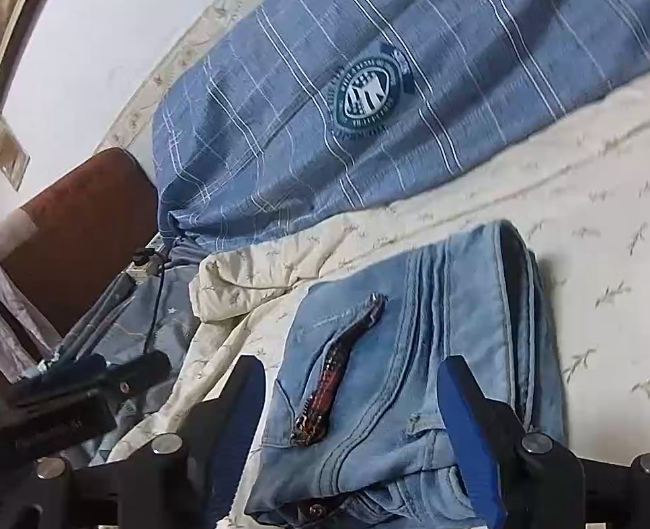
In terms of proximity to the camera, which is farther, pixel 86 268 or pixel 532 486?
pixel 86 268

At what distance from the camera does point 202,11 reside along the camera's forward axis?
88.7 centimetres

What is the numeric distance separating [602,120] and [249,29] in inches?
23.60

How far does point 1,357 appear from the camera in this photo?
0.72 metres

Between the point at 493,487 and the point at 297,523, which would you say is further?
the point at 297,523

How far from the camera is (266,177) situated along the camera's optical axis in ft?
2.25

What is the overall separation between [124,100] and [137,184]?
276 millimetres

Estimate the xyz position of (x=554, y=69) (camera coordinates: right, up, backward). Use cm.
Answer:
(28.6, 24.4, -41.7)

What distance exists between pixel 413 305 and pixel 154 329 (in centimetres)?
50.6

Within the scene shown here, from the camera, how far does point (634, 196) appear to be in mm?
254

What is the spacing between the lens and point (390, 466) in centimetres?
18.9

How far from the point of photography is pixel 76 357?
1.987 ft

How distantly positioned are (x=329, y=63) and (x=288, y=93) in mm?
92

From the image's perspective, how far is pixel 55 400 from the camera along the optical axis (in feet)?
0.51

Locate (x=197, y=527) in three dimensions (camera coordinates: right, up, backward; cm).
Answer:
(-2.6, -5.3, -6.8)

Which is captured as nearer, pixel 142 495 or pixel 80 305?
pixel 142 495

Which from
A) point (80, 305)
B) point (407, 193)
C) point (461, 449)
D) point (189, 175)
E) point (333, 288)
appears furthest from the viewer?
point (80, 305)

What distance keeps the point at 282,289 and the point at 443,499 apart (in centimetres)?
49.5

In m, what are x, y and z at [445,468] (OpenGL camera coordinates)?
(0.058, -0.101, -0.179)

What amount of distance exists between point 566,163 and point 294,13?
1.632 ft

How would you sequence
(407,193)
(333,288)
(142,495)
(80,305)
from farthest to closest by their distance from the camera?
(80,305)
(407,193)
(333,288)
(142,495)

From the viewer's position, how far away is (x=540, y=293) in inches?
9.73

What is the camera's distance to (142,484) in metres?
0.07
